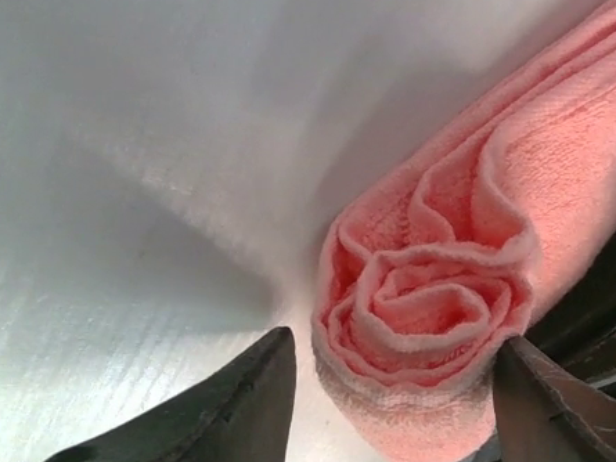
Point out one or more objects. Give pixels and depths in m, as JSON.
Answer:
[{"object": "bench", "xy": [15, 143], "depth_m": 0.100}, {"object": "pink towel", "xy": [555, 143], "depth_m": 0.146}]

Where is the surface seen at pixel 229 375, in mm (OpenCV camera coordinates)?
(-14, 27, 112)

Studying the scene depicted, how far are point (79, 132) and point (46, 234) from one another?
2.0cm

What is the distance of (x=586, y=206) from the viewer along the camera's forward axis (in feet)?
0.54

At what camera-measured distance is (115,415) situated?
0.479ft

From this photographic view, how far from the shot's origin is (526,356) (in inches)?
4.46

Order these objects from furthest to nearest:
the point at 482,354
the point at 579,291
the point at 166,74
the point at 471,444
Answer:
the point at 579,291 → the point at 471,444 → the point at 482,354 → the point at 166,74

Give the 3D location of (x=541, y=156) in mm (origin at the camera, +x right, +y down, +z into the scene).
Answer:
(60, -19, 147)

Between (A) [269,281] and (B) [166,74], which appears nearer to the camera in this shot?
(B) [166,74]

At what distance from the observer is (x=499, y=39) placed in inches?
5.63

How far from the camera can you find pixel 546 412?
3.51 inches

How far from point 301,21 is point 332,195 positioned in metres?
0.04

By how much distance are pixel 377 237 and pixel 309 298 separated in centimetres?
2.8

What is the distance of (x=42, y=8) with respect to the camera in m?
0.09

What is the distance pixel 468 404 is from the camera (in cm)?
13.8

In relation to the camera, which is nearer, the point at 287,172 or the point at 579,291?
the point at 287,172

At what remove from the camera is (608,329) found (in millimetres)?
180
